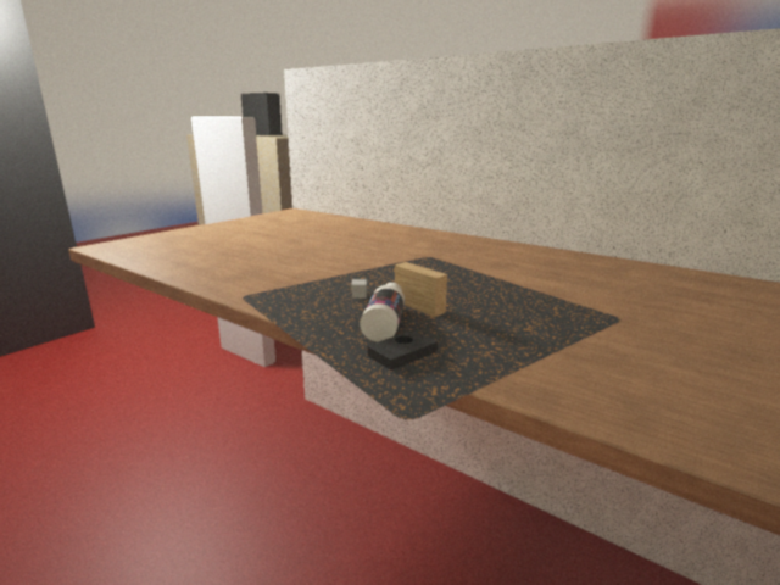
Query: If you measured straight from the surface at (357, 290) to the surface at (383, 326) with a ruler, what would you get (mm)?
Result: 178
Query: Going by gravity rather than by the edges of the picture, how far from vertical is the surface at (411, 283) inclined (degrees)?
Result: 0
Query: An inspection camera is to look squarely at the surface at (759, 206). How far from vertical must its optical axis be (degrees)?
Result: 90
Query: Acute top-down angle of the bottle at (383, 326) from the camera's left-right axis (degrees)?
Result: 81
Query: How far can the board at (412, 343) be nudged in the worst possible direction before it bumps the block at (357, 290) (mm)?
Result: 178
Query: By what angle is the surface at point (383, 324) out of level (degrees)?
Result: 90
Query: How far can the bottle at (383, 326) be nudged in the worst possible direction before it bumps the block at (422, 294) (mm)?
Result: 7
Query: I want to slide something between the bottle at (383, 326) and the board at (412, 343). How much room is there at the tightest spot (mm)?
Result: 6
